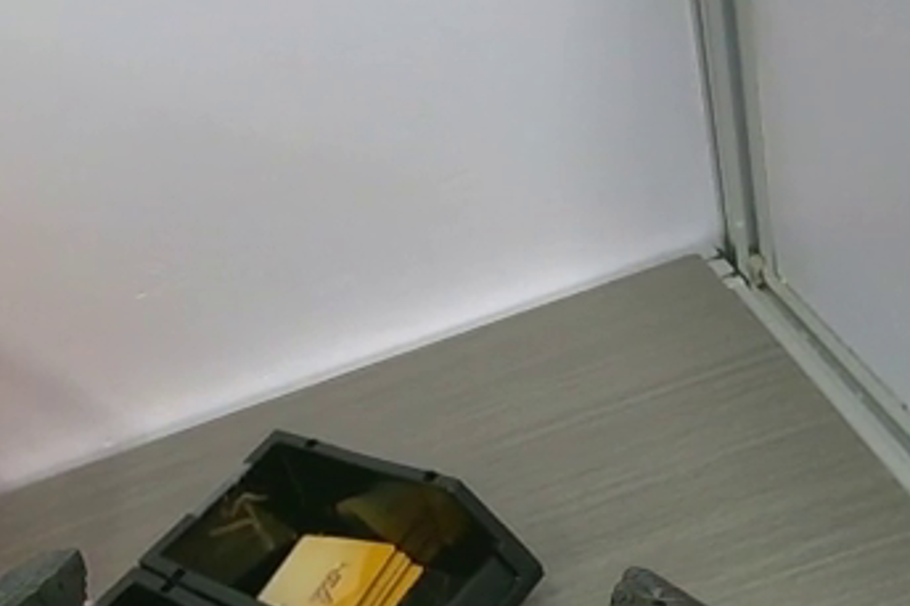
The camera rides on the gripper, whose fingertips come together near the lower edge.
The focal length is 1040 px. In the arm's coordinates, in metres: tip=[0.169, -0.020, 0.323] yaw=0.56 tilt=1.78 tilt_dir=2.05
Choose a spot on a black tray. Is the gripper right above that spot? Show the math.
Black tray: pixel (488, 572)
Where the gripper would land: below the picture
Gap right in the picture ≈ -0.023 m
Gap up in the picture ≈ 0.276 m
Picture right, in the arm's axes = (cos(yaw), sin(yaw)) = (cos(0.56), sin(0.56)) = (0.847, 0.531)
Picture up, in the arm's axes = (-sin(yaw), cos(yaw)) = (-0.531, 0.847)
Move = gap right × picture right + gap up × picture up = -0.023 × (0.847, 0.531) + 0.276 × (-0.531, 0.847) = (-0.166, 0.222) m
New position = tip + move = (0.169, -0.020) + (-0.166, 0.222) = (0.003, 0.202) m
Distance to move = √((-0.166)² + 0.222²) = 0.277 m
Lined up (within 0.02 m)? 0.277 ≥ 0.02, so no
